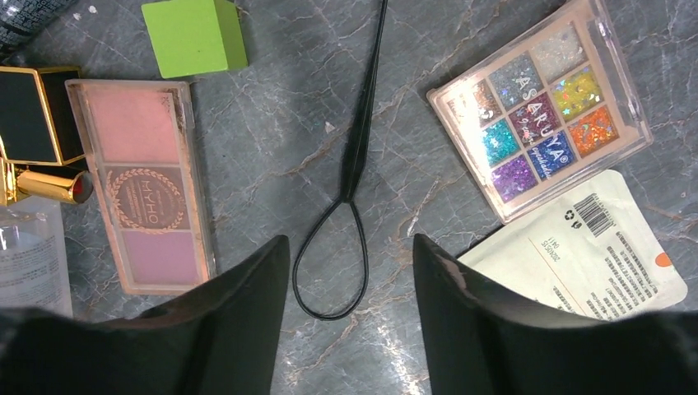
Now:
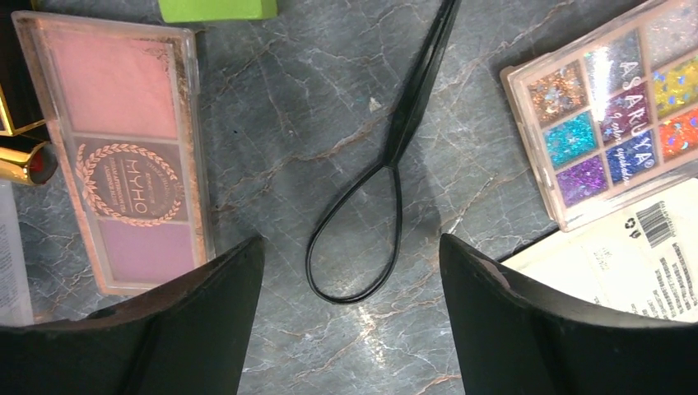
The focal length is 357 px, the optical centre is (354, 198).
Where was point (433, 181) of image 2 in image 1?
[387, 187]
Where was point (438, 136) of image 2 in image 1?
[384, 148]
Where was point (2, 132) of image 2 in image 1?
[55, 163]
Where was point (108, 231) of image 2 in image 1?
[129, 240]
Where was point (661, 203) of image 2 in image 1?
[594, 195]
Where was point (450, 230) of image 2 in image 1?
[409, 230]
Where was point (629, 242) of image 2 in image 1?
[572, 232]
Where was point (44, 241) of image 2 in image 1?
[83, 253]
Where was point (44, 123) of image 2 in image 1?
[84, 156]
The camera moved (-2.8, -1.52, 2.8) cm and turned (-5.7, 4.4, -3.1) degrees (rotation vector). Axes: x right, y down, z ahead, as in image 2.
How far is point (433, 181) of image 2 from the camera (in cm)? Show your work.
Same point in image 1: (387, 187)
Lens distortion: small
With the camera's turn undone = (387, 187) rotated by (5.7, -4.4, 3.1) degrees = (361, 152)
Disparity in x = 361 - 433 = -72 px
Pixels from centre = 361 - 354 = 7 px
Depth = (focal length * move right - pixels from centre * move ahead) / disparity = (357 * (-2.8) - 7 * 2.8) / (-72) = (-999.6 - 19.6) / (-72) = -1019.2 / (-72) = 14.2 cm
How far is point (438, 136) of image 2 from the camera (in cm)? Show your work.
Same point in image 1: (384, 148)
Lens distortion: small
With the camera's turn undone = (384, 148) rotated by (5.7, -4.4, 3.1) degrees = (360, 112)
Disparity in x = 360 - 438 = -78 px
Pixels from centre = 360 - 354 = 6 px
Depth = (focal length * move right - pixels from centre * move ahead) / disparity = (357 * (-2.8) - 6 * 2.8) / (-78) = (-999.6 - 16.8) / (-78) = -1016.4 / (-78) = 13.0 cm
